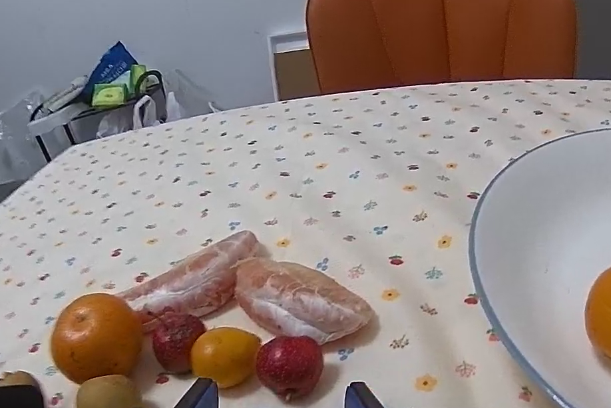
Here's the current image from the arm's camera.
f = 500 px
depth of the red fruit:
0.179 m
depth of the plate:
0.207 m
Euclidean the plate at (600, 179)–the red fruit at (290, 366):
0.177 m
